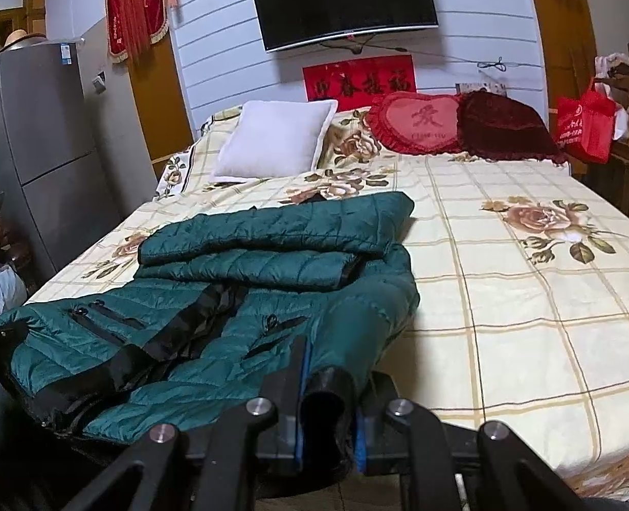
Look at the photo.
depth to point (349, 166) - 111.2 centimetres.
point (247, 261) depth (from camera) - 39.5 centimetres.
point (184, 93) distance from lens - 133.6 centimetres.
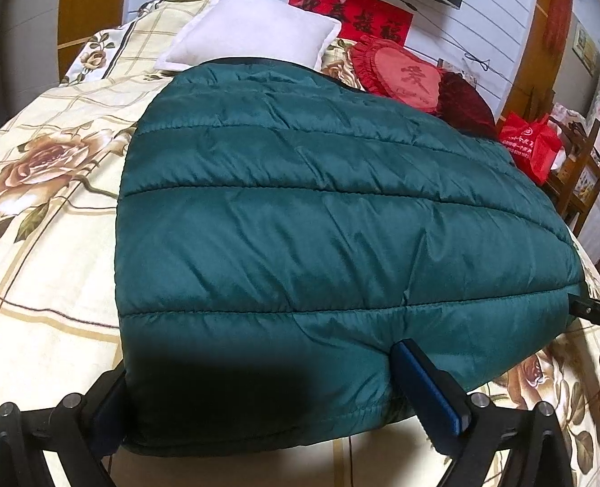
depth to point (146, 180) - 9.0 centimetres.
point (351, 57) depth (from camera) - 84.2 centimetres.
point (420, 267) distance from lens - 9.9 centimetres.
